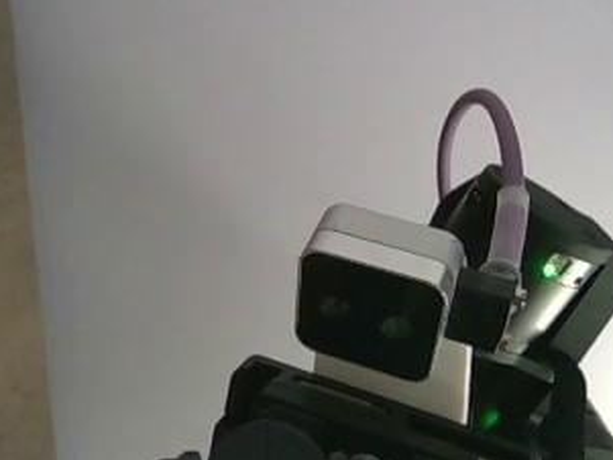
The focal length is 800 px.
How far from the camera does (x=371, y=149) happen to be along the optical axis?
763mm

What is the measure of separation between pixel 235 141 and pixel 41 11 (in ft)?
0.70

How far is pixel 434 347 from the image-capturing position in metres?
0.23

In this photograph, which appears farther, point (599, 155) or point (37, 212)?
point (599, 155)

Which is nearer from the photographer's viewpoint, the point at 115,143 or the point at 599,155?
the point at 115,143

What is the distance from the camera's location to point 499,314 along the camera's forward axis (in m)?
0.23

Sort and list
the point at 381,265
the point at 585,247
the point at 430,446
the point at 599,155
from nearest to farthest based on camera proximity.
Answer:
the point at 381,265 < the point at 430,446 < the point at 585,247 < the point at 599,155

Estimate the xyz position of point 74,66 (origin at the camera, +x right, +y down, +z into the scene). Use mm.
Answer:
(-214, -151, 721)

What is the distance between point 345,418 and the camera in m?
0.24

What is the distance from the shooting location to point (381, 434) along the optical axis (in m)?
0.24

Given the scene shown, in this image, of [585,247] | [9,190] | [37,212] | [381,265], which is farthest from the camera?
[37,212]

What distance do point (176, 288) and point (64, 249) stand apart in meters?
0.11

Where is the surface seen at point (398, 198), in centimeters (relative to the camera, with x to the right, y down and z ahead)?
(8.7, -3.1, 77.1)

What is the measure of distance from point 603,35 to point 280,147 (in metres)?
0.33

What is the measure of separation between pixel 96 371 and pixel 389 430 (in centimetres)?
57.1

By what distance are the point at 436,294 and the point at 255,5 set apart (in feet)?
1.89

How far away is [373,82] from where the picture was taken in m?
0.76

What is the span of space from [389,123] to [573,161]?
0.18 metres

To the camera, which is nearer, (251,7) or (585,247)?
(585,247)

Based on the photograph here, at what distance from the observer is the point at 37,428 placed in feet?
2.21

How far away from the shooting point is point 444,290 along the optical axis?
0.21 metres

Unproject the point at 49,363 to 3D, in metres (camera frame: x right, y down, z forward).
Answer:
(-0.246, 0.127, 0.752)

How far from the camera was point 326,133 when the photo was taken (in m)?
0.76
